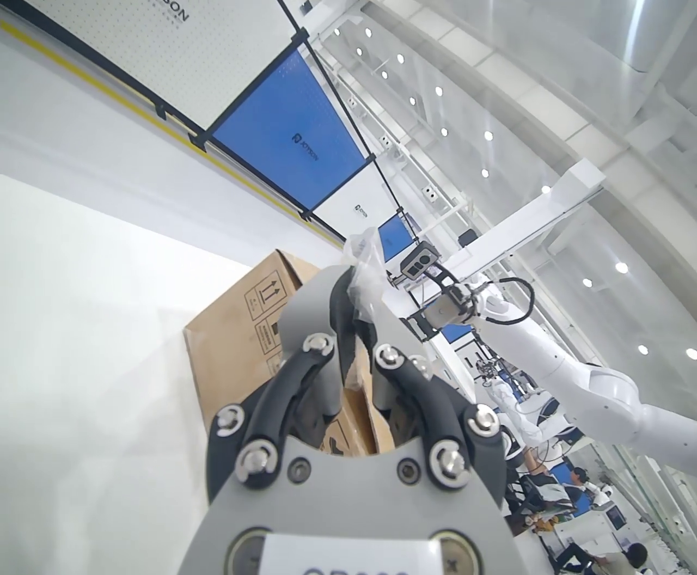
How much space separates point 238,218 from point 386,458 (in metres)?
2.07

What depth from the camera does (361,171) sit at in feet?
10.04

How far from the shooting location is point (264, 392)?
7.6 centimetres

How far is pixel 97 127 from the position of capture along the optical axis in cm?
117.9

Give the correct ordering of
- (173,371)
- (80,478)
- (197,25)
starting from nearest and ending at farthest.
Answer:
(80,478), (173,371), (197,25)

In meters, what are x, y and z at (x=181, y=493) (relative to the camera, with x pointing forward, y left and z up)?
(0.213, 0.153, -0.179)

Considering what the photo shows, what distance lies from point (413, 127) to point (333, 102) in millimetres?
5506

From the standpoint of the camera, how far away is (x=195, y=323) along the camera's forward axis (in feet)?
1.01

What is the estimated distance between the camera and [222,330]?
0.28m

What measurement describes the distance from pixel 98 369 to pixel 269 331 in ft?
0.49

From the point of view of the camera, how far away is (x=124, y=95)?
1501mm

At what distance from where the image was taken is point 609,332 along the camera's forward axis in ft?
18.06

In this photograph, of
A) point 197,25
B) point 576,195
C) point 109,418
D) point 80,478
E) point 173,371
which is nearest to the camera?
point 80,478

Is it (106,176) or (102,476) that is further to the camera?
(106,176)

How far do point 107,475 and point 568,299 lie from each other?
772.6cm

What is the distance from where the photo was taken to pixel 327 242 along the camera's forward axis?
348.5cm

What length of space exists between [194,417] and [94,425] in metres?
0.09

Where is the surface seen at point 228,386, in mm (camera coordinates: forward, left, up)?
(264, 132, -103)

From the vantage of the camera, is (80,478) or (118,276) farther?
(118,276)

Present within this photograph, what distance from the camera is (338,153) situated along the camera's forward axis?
8.828 feet

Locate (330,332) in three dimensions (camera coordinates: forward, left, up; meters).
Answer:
(0.097, 0.009, -0.017)

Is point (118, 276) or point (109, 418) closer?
point (109, 418)
